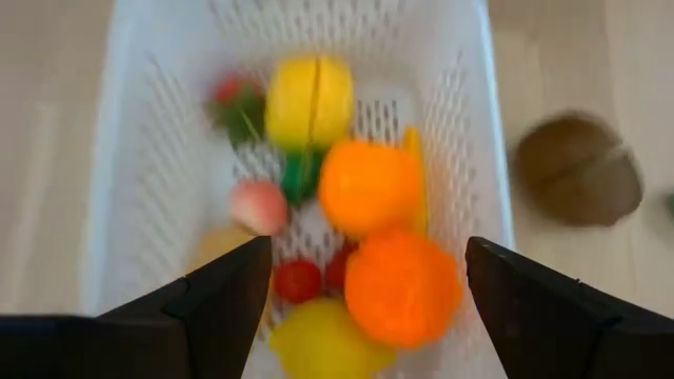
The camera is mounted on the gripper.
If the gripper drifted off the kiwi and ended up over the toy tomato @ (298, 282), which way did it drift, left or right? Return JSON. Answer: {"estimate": "left"}
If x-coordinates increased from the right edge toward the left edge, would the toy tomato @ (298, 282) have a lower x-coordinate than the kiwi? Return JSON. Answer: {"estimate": "no"}
